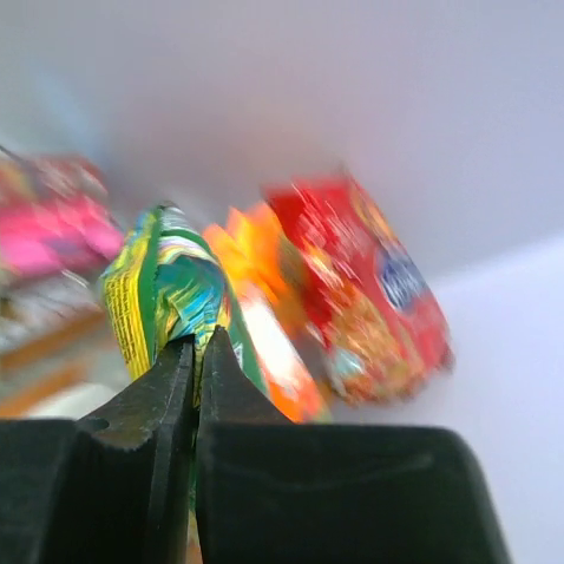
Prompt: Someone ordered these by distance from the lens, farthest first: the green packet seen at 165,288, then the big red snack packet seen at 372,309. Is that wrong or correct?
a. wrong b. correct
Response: a

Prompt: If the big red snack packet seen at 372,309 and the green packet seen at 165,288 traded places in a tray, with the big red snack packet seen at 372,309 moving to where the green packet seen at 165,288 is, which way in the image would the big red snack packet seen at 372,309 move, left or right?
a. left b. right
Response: a

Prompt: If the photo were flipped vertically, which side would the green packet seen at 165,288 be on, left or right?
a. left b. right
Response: a

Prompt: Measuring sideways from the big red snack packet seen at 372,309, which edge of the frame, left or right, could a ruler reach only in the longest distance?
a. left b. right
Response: a

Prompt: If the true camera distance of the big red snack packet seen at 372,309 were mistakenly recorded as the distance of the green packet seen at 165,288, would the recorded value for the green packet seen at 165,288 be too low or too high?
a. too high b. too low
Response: a

